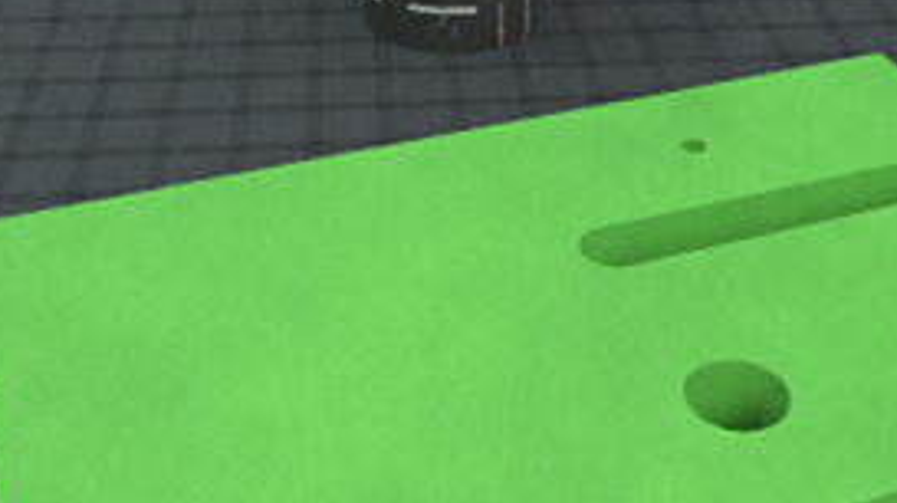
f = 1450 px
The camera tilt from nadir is 54°.
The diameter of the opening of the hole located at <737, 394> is 0.7 inches.
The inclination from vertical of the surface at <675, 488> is 90°.
